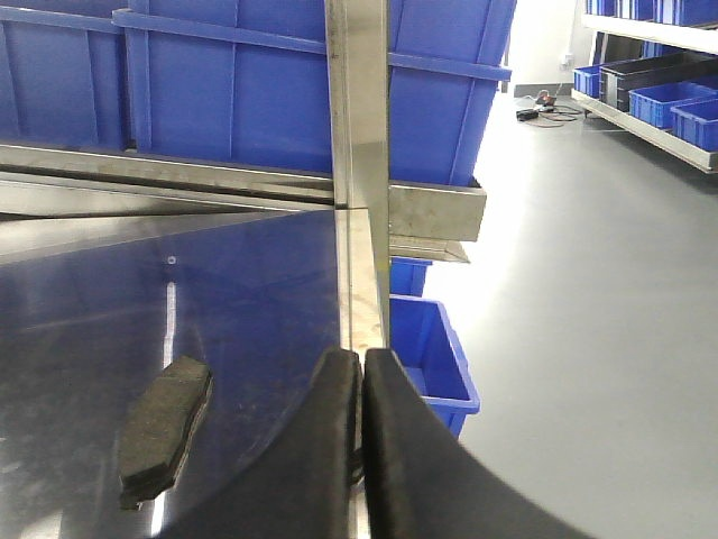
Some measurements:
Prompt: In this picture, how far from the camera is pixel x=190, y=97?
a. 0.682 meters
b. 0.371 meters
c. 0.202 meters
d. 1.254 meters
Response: a

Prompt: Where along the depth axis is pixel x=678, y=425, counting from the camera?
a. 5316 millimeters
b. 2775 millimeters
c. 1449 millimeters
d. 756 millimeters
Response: c

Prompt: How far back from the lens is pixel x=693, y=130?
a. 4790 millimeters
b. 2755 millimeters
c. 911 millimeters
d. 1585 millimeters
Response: b

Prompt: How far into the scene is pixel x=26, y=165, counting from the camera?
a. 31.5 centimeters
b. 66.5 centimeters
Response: b

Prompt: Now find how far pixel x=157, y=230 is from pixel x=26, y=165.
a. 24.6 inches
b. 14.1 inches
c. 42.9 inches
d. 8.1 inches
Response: d

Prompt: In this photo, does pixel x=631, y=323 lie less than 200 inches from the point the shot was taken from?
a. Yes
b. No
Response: a

